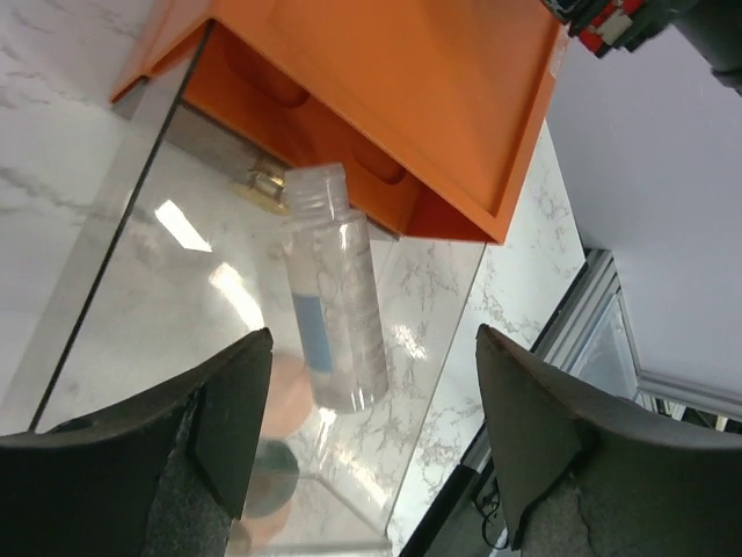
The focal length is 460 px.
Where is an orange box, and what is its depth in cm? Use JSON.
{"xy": [423, 93], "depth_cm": 18.5}
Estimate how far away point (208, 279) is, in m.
0.282
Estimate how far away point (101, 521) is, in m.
0.061
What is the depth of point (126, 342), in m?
0.256
